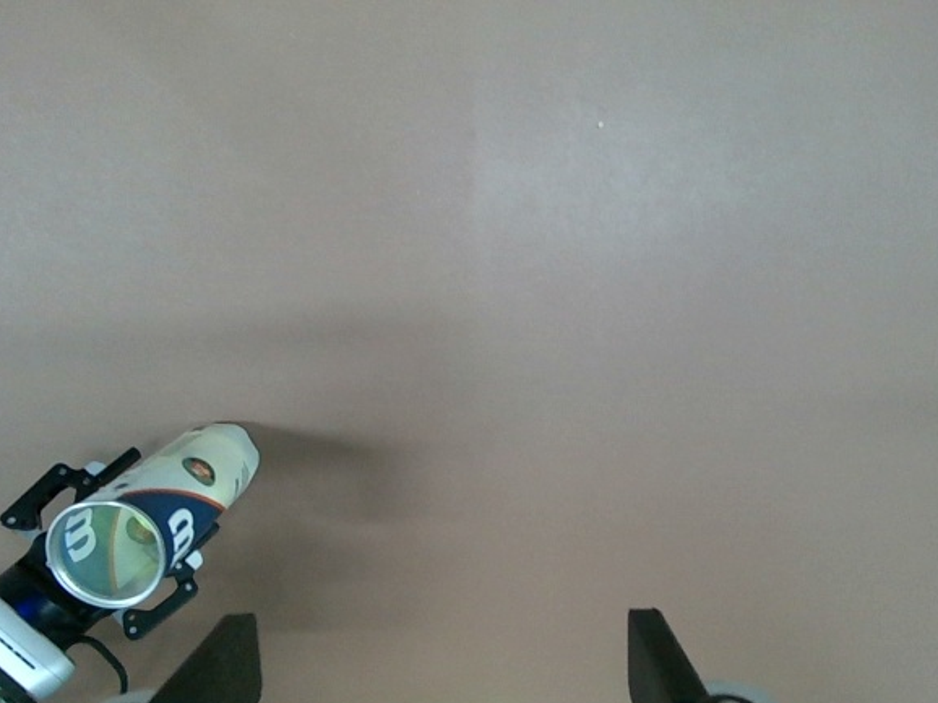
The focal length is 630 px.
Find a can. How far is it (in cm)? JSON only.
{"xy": [116, 543], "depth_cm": 45.9}
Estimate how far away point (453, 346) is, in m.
0.589
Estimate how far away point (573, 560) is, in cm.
64.5
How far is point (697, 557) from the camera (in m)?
0.648
